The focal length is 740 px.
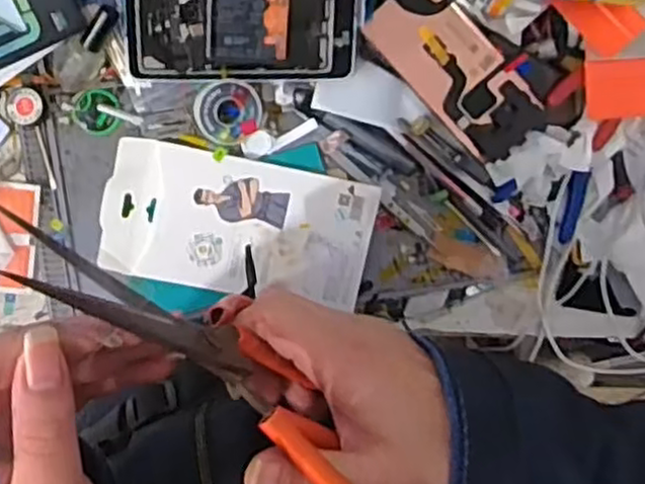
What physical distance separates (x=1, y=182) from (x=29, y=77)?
9.2 cm

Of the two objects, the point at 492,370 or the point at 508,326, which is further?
the point at 508,326

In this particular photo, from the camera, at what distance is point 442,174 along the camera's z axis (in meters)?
0.661

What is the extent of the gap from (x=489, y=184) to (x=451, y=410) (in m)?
0.369

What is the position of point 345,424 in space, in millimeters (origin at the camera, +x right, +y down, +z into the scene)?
(9, 77, 314)

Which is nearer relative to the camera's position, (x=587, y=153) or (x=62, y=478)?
(x=62, y=478)

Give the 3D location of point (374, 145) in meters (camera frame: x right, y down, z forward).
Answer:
(0.044, -0.085, 0.651)

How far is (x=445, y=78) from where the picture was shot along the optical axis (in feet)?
2.057

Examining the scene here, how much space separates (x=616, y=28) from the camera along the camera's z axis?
633 mm

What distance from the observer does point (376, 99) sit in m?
0.641

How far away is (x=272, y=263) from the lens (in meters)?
0.648

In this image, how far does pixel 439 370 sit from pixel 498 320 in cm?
39.6

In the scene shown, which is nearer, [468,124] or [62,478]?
[62,478]

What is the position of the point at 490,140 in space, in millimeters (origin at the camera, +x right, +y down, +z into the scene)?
(139, -85, 633)

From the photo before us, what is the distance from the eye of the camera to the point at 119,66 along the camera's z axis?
1.949 ft

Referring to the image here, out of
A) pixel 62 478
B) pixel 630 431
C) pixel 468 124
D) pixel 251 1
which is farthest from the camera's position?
pixel 468 124

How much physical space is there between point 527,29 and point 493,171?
4.94 inches

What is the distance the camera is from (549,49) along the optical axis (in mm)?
641

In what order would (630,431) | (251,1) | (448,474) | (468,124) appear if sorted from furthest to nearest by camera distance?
(468,124), (251,1), (630,431), (448,474)

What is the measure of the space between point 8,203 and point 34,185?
0.026 meters

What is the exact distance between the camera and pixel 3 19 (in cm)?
54.2

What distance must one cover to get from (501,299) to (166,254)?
314mm

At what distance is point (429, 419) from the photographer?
317 millimetres
